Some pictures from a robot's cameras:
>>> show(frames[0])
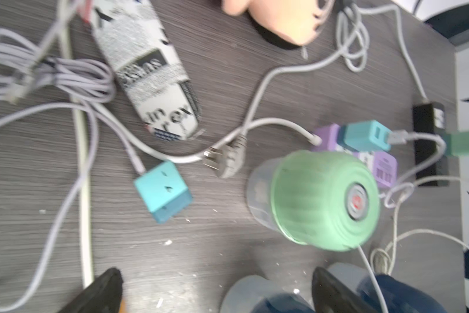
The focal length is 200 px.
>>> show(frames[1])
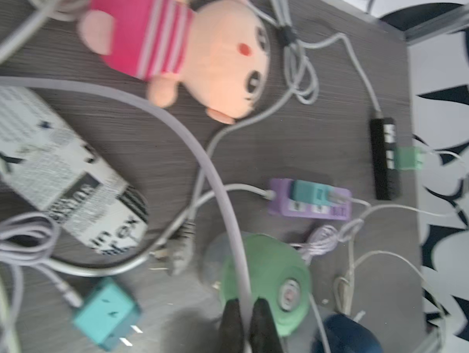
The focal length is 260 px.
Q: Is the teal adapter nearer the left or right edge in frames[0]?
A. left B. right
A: A
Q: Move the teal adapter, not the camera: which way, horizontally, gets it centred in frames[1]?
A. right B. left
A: A
